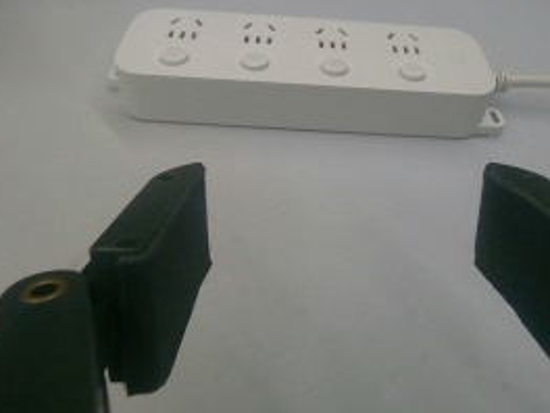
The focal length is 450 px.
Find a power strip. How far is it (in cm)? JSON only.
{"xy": [211, 67], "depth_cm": 23.1}
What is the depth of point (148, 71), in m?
0.225
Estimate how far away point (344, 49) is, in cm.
25.3
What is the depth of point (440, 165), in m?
0.241
